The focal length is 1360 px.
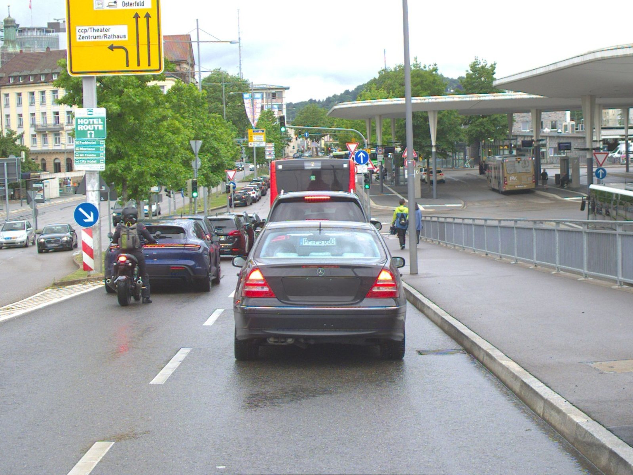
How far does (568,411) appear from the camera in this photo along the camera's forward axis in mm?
9208

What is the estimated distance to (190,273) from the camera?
81.7 feet

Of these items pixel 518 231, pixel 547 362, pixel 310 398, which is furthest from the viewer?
pixel 518 231

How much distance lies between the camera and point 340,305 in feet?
41.4

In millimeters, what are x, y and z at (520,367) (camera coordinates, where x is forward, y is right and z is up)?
(11615, 1752, -1106)

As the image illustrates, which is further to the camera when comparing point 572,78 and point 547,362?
point 572,78

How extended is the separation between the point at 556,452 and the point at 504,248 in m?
26.1

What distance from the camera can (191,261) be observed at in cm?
2492

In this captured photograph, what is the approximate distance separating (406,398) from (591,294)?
9179 mm

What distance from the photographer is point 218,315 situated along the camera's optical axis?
19514 millimetres

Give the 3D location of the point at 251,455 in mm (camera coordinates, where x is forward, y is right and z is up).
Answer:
(8409, -403, -1343)

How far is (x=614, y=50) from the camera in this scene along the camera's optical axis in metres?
45.2

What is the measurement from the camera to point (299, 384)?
38.5 ft

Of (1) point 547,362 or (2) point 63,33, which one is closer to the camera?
(1) point 547,362

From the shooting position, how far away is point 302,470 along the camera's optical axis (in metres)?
7.94

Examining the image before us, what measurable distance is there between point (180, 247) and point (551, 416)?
52.5 feet

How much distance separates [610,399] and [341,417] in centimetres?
193

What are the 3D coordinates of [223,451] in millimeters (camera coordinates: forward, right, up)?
(8494, -581, -1329)

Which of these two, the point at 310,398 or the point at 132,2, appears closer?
the point at 310,398

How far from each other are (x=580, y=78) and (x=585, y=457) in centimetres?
4890

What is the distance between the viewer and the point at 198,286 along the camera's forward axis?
88.4ft

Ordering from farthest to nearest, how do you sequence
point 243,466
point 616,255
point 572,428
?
point 616,255
point 572,428
point 243,466

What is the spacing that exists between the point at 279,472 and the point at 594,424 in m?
2.10
